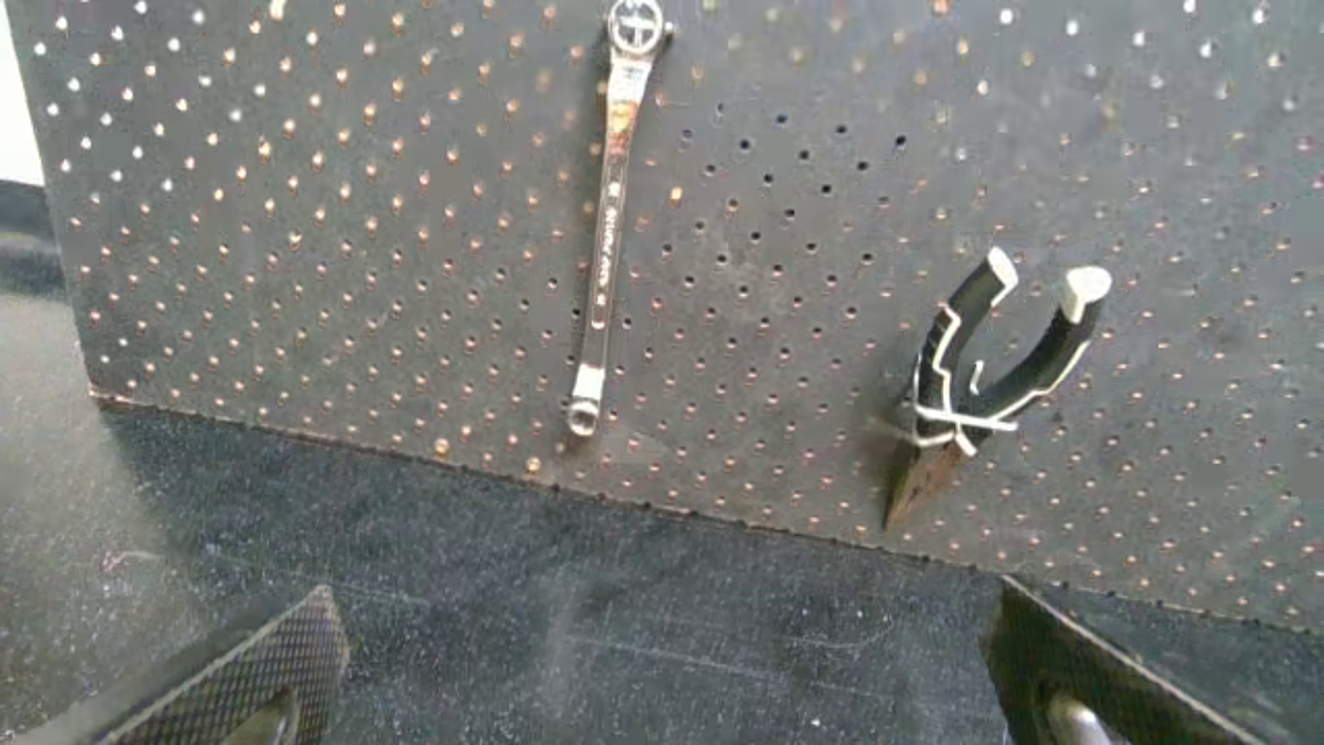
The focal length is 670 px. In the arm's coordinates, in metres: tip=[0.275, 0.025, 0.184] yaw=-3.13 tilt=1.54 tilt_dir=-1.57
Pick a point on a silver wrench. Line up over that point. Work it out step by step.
Silver wrench: at (607, 228)
Spot straight below the gripper: below the picture
Offset right in the picture ~ -0.028 m
Offset up in the picture ~ 0.219 m
Picture right, in the arm's axes = (cos(yaw), sin(yaw)) = (cos(-3.13), sin(-3.13)) = (-1.000, -0.012)
Picture up, in the arm's axes = (-sin(yaw), cos(yaw)) = (0.012, -1.000)
Move = offset right * picture right + offset up * picture up = -0.028 * (-1.000, -0.012) + 0.219 * (0.012, -1.000) = (0.031, -0.219) m
Goal = tip + move = (0.275, 0.025) + (0.031, -0.219) = (0.306, -0.194) m
Length of the move = sqrt(0.031**2 + (-0.219)**2) = 0.221 m
Lined up already (within 0.02 m)? 0.221 >= 0.02, so no
